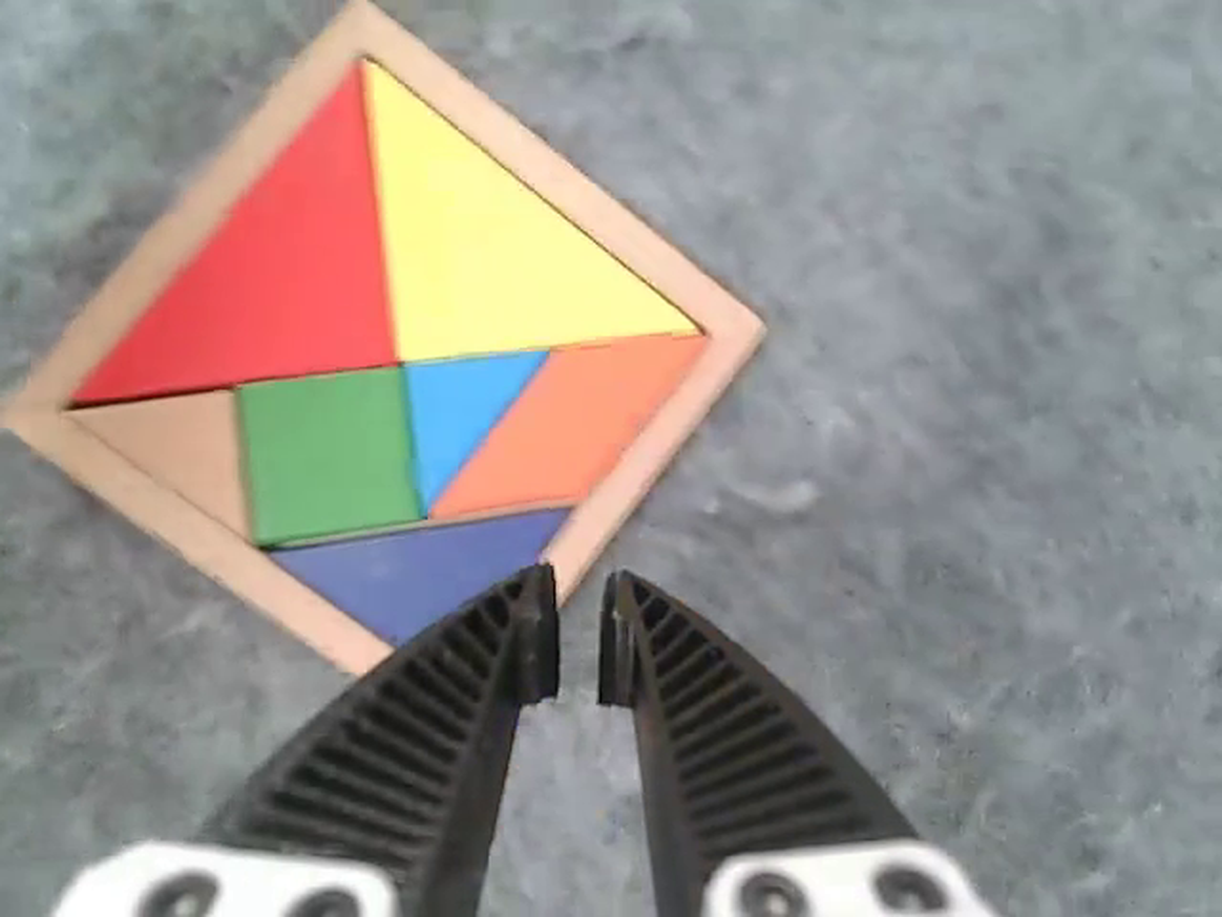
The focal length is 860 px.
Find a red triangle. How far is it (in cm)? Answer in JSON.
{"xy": [281, 297], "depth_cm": 19.4}
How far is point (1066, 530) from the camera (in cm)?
23.1
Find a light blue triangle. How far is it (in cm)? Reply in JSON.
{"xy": [461, 400], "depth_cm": 19.9}
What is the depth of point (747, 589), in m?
0.217
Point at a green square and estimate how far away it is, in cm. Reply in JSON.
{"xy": [325, 438], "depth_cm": 19.5}
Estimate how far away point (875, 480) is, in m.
0.223
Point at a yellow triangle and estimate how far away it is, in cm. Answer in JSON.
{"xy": [489, 272], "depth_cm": 19.9}
